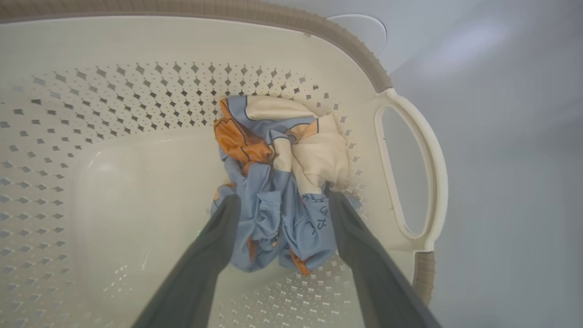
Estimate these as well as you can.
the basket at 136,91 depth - 17.1 centimetres
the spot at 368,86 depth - 14.9 centimetres
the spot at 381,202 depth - 15.4 centimetres
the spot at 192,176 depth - 22.3 centimetres
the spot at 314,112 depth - 19.0 centimetres
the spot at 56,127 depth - 16.4 centimetres
